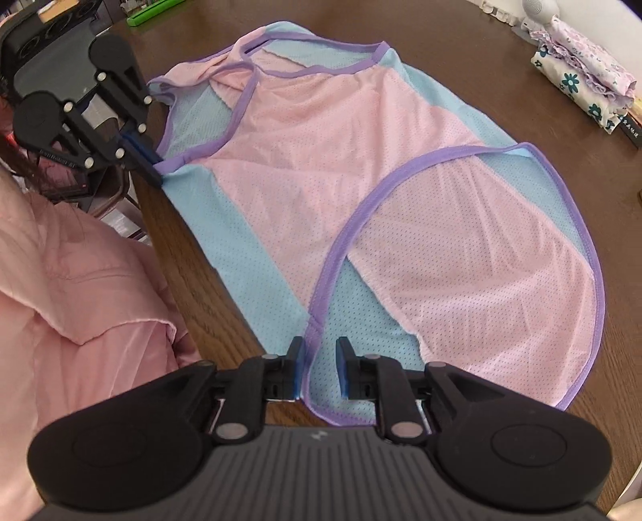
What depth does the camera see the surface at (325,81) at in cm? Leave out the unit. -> 25.7
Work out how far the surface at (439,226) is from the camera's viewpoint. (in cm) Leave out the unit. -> 19.9
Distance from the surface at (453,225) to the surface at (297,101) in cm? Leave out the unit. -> 18.0
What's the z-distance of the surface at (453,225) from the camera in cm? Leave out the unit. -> 19.8
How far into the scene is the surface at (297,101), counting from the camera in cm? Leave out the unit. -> 24.9
